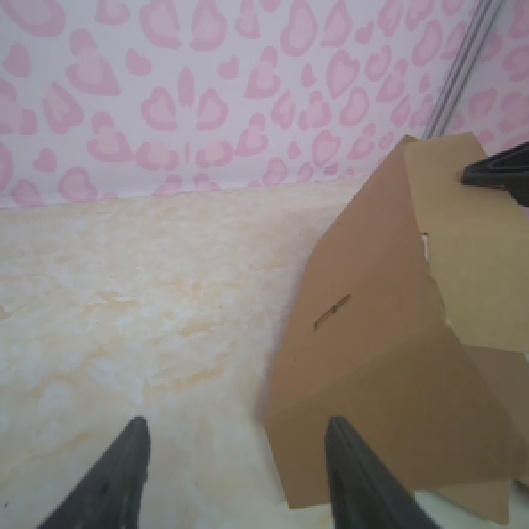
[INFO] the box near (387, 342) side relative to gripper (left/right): Right.
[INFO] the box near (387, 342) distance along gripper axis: 4.6 centimeters.
